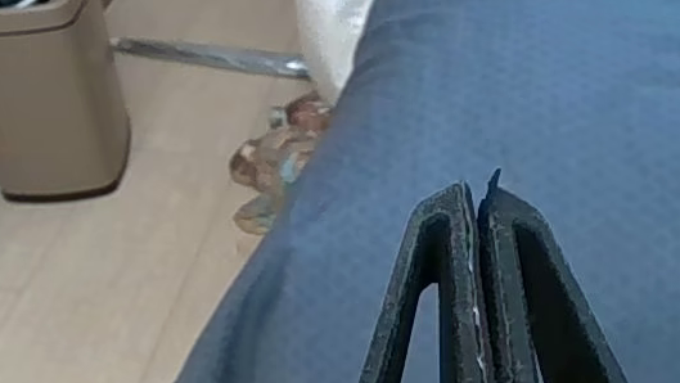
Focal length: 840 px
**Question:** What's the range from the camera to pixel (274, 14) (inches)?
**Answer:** about 66 in

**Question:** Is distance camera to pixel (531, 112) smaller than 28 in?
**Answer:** yes

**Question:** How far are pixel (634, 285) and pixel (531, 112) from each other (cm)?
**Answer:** about 9 cm

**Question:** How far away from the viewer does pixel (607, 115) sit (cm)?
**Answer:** about 34 cm

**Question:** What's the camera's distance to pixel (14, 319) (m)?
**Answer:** about 1.18 m

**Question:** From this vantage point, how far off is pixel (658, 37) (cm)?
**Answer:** about 38 cm

